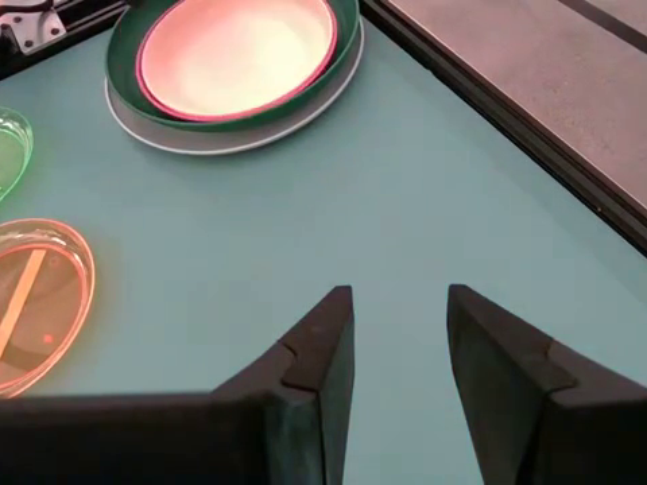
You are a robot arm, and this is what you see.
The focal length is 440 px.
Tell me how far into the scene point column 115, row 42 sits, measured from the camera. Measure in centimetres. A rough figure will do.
46 cm
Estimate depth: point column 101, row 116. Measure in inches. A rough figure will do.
18 in
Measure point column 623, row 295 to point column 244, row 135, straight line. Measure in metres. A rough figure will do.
0.32 m
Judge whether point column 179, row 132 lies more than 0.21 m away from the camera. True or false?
true
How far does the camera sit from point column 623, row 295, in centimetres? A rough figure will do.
28 cm
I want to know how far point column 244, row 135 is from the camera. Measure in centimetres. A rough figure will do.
39 cm
